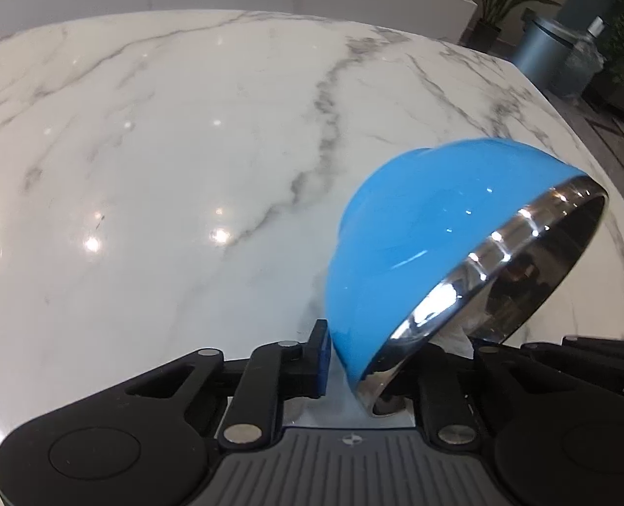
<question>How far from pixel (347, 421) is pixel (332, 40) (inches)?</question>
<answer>14.9 inches</answer>
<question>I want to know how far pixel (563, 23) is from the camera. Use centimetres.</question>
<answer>142.6 centimetres</answer>
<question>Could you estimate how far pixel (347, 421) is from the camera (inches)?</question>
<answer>6.2 inches</answer>
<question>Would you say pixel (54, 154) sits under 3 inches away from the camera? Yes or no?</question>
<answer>No</answer>
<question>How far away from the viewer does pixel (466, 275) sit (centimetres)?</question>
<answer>7.8 centimetres</answer>
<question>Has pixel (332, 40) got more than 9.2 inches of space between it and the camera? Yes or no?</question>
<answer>Yes</answer>
